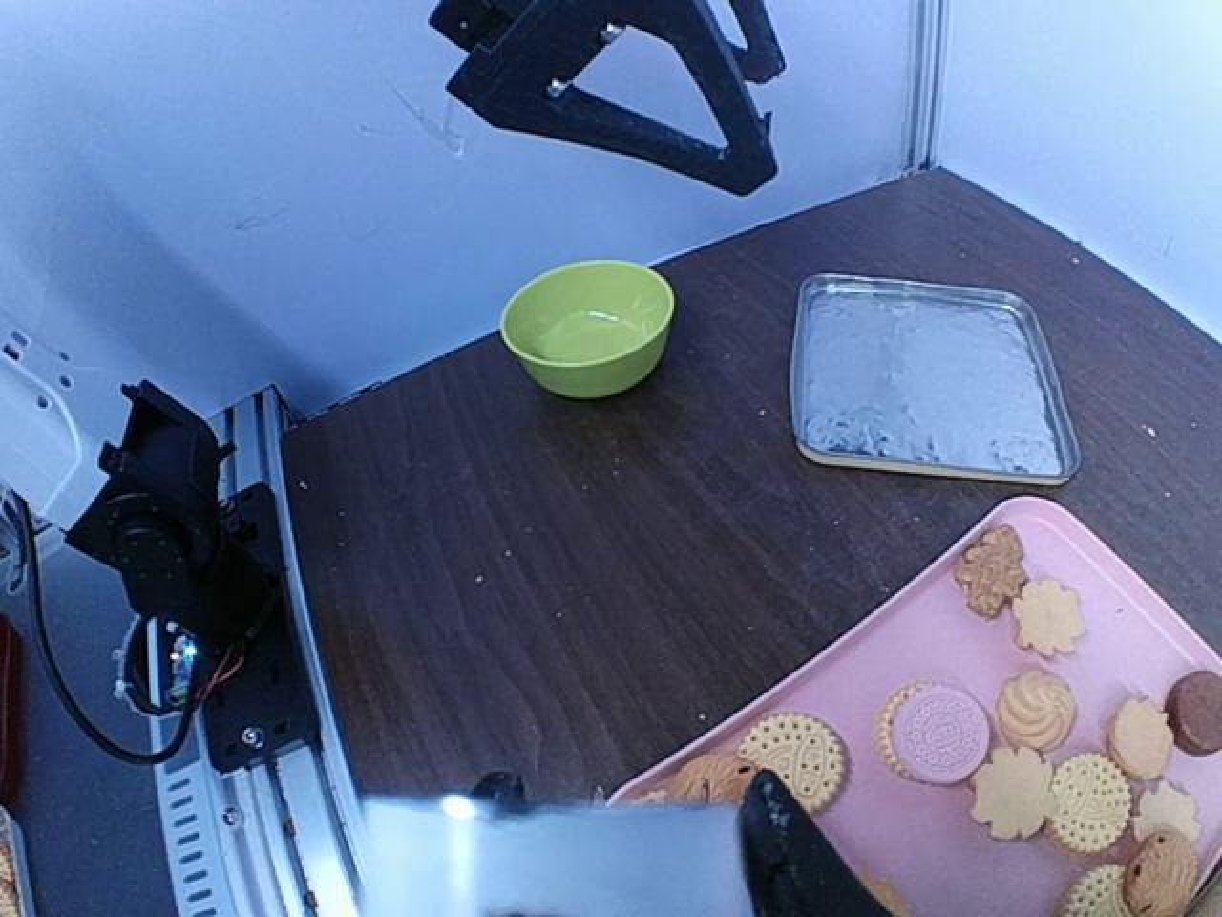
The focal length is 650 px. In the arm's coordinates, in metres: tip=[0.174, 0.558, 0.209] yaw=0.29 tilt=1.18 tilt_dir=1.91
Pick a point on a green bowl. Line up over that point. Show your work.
Green bowl: at (587, 325)
Where the gripper would land: (688, 893)
Error right in the picture ≈ -0.047 m
Error up in the picture ≈ 0.354 m
Picture right, in the arm's axes = (cos(yaw), sin(yaw)) = (cos(0.29), sin(0.29)) = (0.958, 0.286)
Picture up, in the arm's axes = (-sin(yaw), cos(yaw)) = (-0.286, 0.958)
Move = error right × picture right + error up × picture up = -0.047 × (0.958, 0.286) + 0.354 × (-0.286, 0.958) = (-0.146, 0.326) m
Target = tip + move = (0.174, 0.558) + (-0.146, 0.326) = (0.028, 0.884) m
Length of the move = √((-0.146)² + 0.326²) = 0.357 m
Already lined up (within 0.02 m)? 0.357 ≥ 0.02, so no
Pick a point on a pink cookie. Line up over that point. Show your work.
Pink cookie: at (940, 734)
Where the gripper would land: (688, 893)
Error right in the picture ≈ 0.113 m
Error up in the picture ≈ 0.052 m
Picture right, in the arm's axes = (cos(yaw), sin(yaw)) = (cos(0.29), sin(0.29)) = (0.958, 0.286)
Picture up, in the arm's axes = (-sin(yaw), cos(yaw)) = (-0.286, 0.958)
Move = error right × picture right + error up × picture up = 0.113 × (0.958, 0.286) + 0.052 × (-0.286, 0.958) = (0.093, 0.082) m
Target = tip + move = (0.174, 0.558) + (0.093, 0.082) = (0.267, 0.640) m
Length of the move = √(0.093² + 0.082²) = 0.124 m
Already lined up (within 0.02 m)? 0.124 ≥ 0.02, so no
